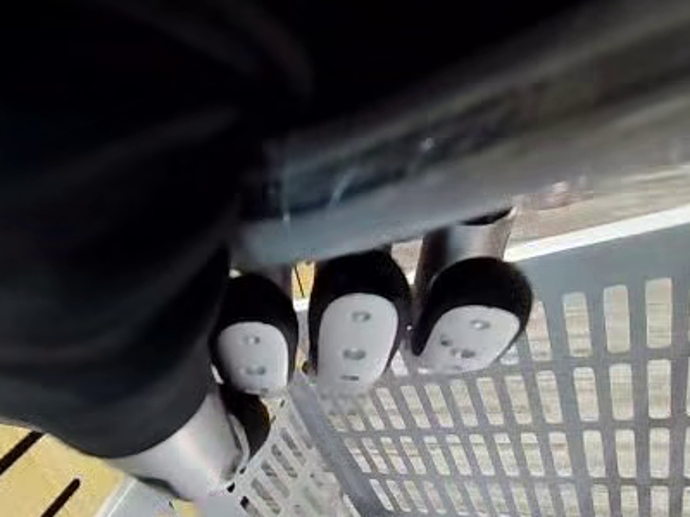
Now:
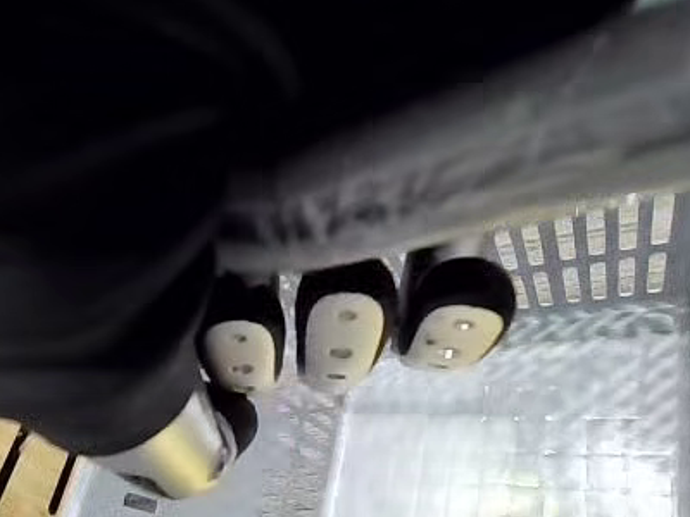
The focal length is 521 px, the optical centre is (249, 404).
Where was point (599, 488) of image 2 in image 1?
out of view
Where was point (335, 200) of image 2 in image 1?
moved
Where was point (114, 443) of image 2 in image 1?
on the gripper
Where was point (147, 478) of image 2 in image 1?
on the gripper
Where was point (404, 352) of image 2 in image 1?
on the gripper
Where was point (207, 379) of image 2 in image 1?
on the gripper
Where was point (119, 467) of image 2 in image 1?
on the gripper
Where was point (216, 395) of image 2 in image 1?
on the gripper
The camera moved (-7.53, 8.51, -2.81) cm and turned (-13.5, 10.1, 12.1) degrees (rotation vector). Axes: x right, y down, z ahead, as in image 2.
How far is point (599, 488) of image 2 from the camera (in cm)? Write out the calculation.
Same point in image 1: out of view, so can't triangulate
Depth ≈ 27.0 cm
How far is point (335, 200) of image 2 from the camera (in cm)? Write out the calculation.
Same point in image 1: it moved, so can't triangulate
Depth ≈ 6.7 cm
